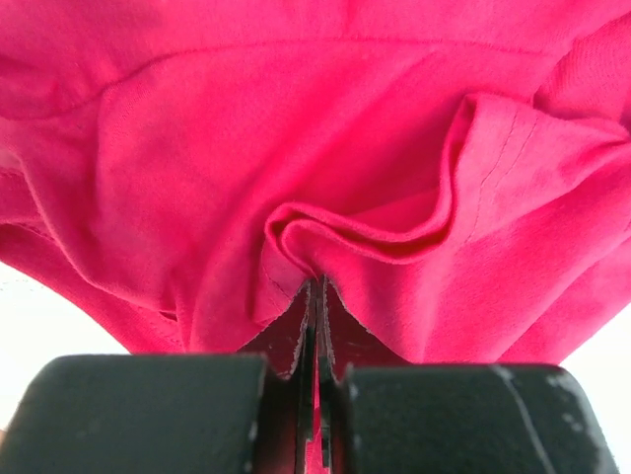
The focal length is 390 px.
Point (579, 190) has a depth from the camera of 0.137 m.
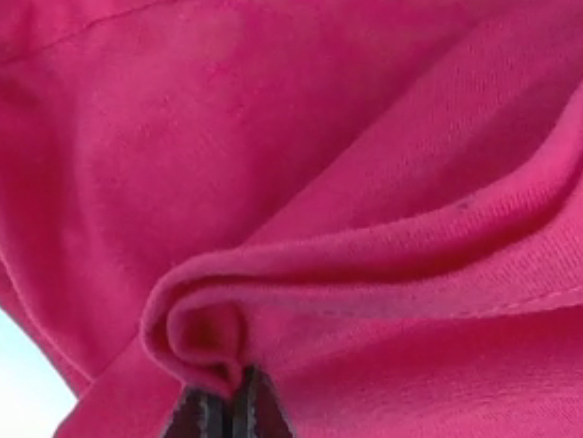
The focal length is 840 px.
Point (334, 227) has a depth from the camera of 0.156 m.
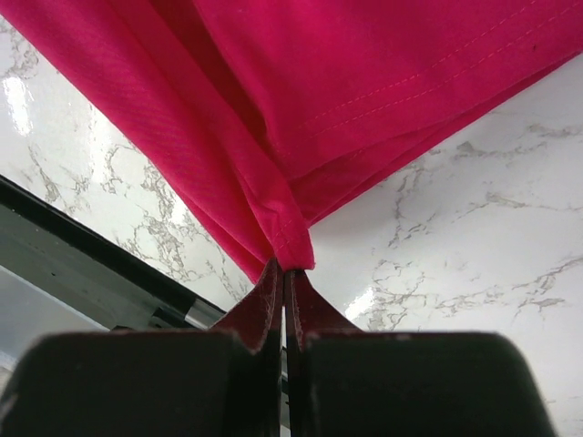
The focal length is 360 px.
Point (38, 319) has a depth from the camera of 0.447 m.
